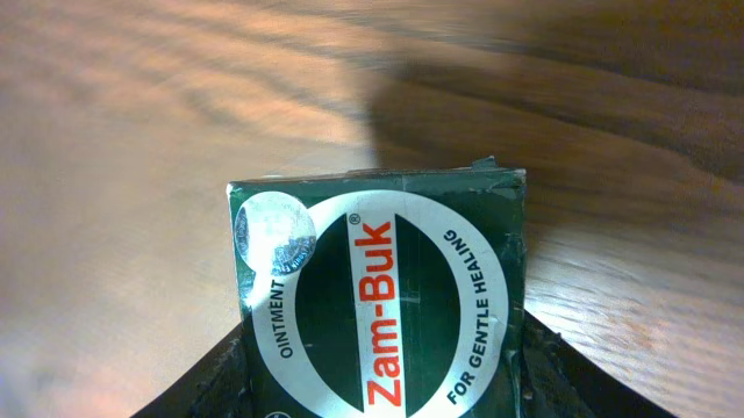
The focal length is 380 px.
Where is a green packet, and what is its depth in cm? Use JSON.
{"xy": [380, 251], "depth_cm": 7.7}
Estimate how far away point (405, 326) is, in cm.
7.8
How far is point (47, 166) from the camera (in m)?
0.21
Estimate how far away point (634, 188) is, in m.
0.10
